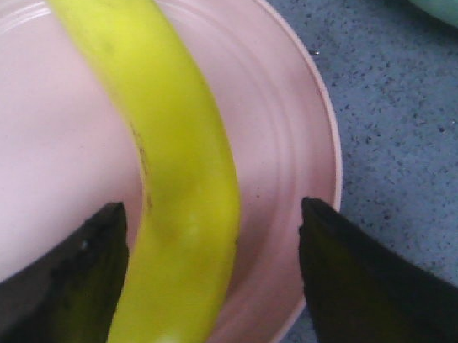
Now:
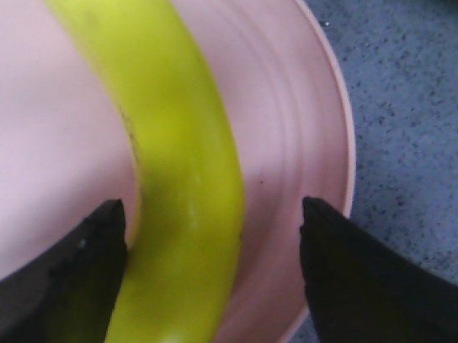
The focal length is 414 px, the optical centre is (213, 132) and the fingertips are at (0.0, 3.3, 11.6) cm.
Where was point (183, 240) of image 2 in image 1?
[183, 245]
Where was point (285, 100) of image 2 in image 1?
[279, 121]
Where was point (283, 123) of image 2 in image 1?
[277, 141]
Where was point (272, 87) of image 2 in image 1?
[267, 109]
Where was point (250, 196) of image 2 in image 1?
[247, 207]
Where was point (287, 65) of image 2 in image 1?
[281, 89]
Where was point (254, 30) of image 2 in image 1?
[251, 58]
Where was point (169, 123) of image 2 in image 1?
[175, 137]
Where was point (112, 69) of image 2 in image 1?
[125, 92]
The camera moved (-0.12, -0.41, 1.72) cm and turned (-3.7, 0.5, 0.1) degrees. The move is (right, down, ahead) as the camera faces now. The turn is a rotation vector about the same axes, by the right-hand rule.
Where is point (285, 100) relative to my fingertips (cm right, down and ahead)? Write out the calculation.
Same point in image 1: (279, 121)
Lens distortion: small
Corrected for the turn = (279, 121) rotated by (3.7, -0.5, -0.1) degrees = (276, 94)
Parallax in x = 276 − 285 = -9 px, too small to triangulate
Depth ≈ 16.9 cm
Right of the camera = (x − centre x) × depth / focal length = (285 − 213) × 16.9 / 414 = 2.9 cm
Down from the camera = (y − centre y) × depth / focal length = (100 − 132) × 16.9 / 414 = -1.3 cm
Offset = (right, down, depth) − fingertips = (2.9, -1.3, 16.9) − (0.0, 3.3, 11.6) = (2.9, -4.6, 5.3) cm
If I closed now, would that point be between the fingertips? no
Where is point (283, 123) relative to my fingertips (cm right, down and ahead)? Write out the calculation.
Same point in image 1: (277, 141)
Lens distortion: small, but there's too little parallax to triangulate reliably
Depth ≈ 16.8 cm
Right of the camera = (x − centre x) × depth / focal length = (283 − 213) × 16.8 / 414 = 2.8 cm
Down from the camera = (y − centre y) × depth / focal length = (123 − 132) × 16.8 / 414 = -0.4 cm
Offset = (right, down, depth) − fingertips = (2.8, -0.4, 16.8) − (0.0, 3.3, 11.6) = (2.8, -3.7, 5.2) cm
If I closed now, would that point be between the fingertips? no
